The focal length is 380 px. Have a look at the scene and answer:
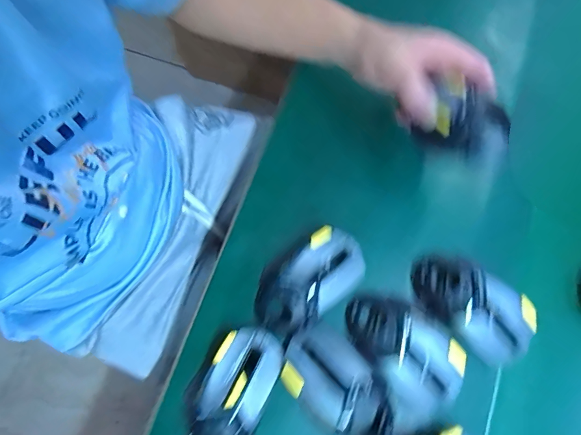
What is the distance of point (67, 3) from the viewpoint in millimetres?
273

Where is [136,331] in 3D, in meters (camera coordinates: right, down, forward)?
(-0.194, 0.143, 0.472)

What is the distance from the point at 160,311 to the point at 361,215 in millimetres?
284

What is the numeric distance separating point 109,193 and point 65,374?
936mm

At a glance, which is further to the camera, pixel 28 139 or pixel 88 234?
pixel 88 234

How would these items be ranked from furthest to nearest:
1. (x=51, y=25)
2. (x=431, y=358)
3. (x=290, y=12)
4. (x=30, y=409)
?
1. (x=30, y=409)
2. (x=290, y=12)
3. (x=431, y=358)
4. (x=51, y=25)

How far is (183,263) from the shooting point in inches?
20.02

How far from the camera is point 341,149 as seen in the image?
16.85 inches

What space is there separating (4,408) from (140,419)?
13.93 inches

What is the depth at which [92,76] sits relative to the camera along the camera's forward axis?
31.9cm

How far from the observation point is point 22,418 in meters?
0.978

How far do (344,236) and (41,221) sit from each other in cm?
26.1

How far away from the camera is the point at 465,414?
0.360 meters

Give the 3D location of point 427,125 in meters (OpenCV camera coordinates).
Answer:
(0.116, -0.078, 0.317)

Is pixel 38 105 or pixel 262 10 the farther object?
pixel 262 10

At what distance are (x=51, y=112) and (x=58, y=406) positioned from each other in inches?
39.78

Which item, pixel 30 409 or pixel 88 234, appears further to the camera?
pixel 30 409

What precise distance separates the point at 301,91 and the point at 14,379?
1124 mm

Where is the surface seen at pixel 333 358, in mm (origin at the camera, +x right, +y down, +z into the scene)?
(39, 128, 342)

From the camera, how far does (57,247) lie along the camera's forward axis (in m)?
0.321

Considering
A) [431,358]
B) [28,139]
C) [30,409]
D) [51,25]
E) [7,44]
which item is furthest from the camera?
[30,409]

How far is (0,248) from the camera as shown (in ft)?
0.864

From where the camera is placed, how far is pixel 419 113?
0.321m
